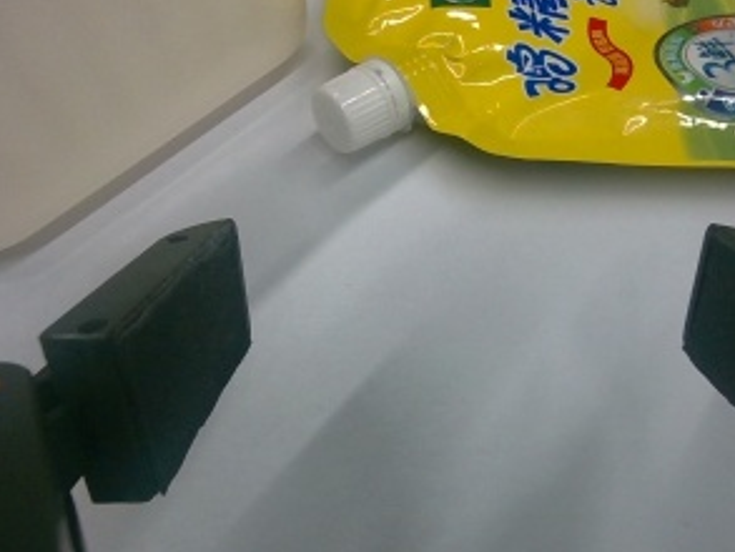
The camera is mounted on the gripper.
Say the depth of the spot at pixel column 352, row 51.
16.7 cm
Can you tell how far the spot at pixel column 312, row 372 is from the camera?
12.7 cm
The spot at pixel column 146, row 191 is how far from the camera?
16.1 cm
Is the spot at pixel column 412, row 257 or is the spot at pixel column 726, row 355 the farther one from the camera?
The spot at pixel column 412, row 257
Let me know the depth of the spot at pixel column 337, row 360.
12.8 cm
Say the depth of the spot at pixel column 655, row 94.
14.7 cm
